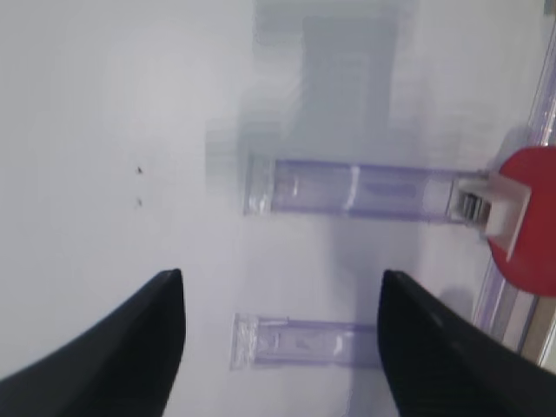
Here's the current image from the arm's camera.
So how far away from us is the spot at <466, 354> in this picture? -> 0.076 m
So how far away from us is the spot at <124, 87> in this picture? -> 0.237 m
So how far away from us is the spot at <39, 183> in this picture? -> 0.250 m
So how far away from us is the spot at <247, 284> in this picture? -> 0.277 m
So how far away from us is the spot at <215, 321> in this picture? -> 0.283 m
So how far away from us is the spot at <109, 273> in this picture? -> 0.268 m
